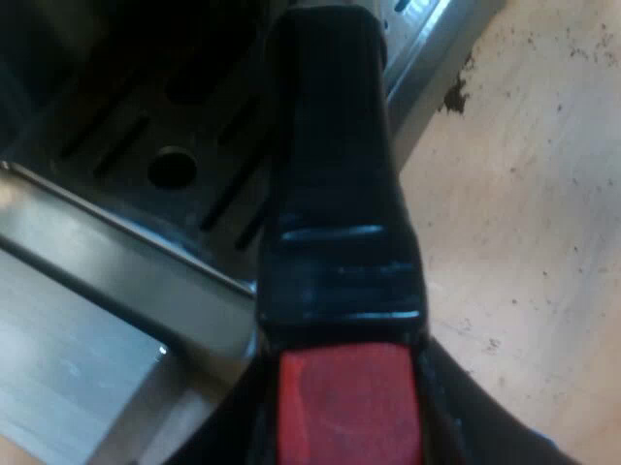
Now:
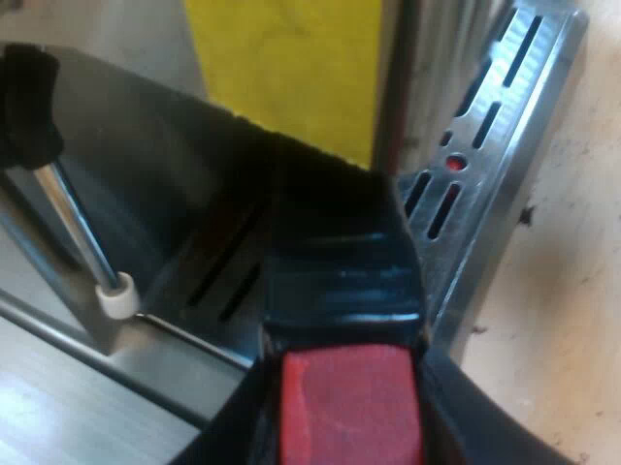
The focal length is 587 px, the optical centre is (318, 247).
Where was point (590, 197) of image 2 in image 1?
[529, 87]
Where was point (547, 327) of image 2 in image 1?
[467, 215]
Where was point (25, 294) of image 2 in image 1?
out of view
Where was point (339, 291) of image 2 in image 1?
moved
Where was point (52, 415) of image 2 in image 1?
out of view
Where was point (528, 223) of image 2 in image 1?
[460, 110]
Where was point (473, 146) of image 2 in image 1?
[396, 9]
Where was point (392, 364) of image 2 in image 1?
moved
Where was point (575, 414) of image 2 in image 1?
[485, 300]
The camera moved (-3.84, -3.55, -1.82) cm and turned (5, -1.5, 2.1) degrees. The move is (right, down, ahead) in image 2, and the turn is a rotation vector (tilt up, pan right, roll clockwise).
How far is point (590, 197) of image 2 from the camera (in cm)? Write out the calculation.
Same point in image 1: (529, 87)
Lens distortion: small
With the camera's turn undone = (529, 87) rotated by (-5, 1.5, -2.1) degrees = (537, 132)
Disparity in y = 132 − 197 = -65 px
Pixels from centre = 132 − 247 = -115 px
Depth = (focal length × move down − pixels from centre × move ahead) ÷ disparity = (587 × (-3.55) − (-115) × (-1.82)) ÷ (-65) = (-2083.85 − 209.3) ÷ (-65) = -2293.15 ÷ (-65) = 35.3 cm
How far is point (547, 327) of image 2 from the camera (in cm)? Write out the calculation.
Same point in image 1: (467, 215)
Lens distortion: small
With the camera's turn undone = (467, 215) rotated by (-5, 1.5, -2.1) degrees = (483, 260)
Disparity in y = 260 − 327 = -67 px
Pixels from centre = 260 − 247 = 13 px
Depth = (focal length × move down − pixels from centre × move ahead) ÷ disparity = (587 × (-3.55) − 13 × (-1.82)) ÷ (-67) = (-2083.85 − (-23.66)) ÷ (-67) = -2060.19 ÷ (-67) = 30.7 cm
